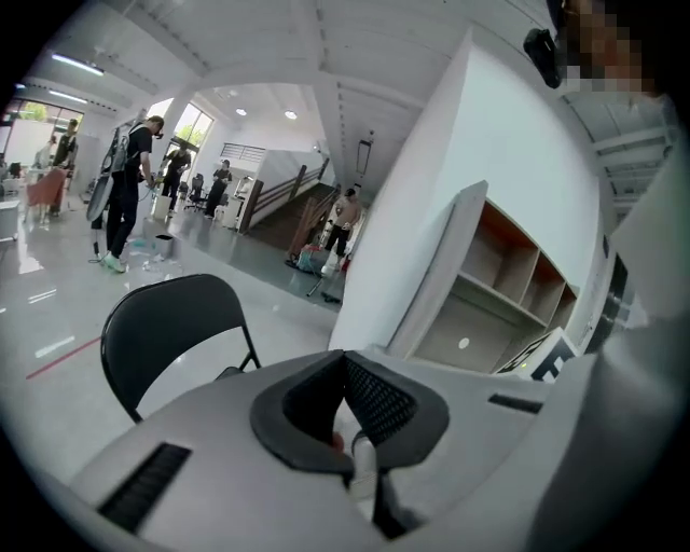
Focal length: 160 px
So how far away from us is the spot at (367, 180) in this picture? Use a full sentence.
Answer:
The spot at (367, 180) sits 4.03 m from the camera.
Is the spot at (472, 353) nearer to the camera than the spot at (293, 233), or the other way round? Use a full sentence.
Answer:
In the depth comparison of the spot at (293, 233) and the spot at (472, 353), the closer one is the spot at (472, 353).
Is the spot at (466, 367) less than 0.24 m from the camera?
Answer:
no
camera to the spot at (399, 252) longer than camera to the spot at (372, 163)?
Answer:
no
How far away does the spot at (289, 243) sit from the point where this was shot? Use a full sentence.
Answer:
The distance between the lens and the spot at (289, 243) is 3.63 m.
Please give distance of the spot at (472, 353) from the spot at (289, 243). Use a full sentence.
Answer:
The Euclidean distance from the spot at (472, 353) to the spot at (289, 243) measures 3.72 m.
